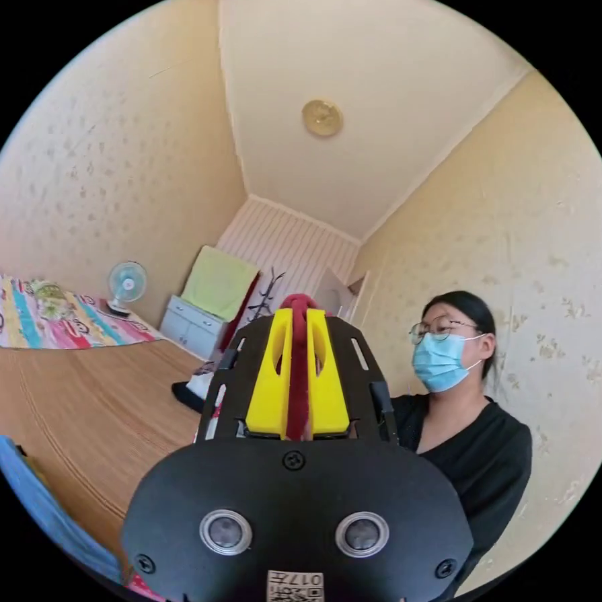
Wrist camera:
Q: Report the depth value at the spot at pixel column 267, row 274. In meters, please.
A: 3.251
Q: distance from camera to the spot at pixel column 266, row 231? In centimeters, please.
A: 342.8
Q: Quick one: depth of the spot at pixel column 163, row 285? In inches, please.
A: 92.4
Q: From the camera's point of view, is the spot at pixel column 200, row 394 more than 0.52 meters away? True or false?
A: true
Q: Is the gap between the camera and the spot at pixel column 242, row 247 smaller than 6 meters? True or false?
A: true
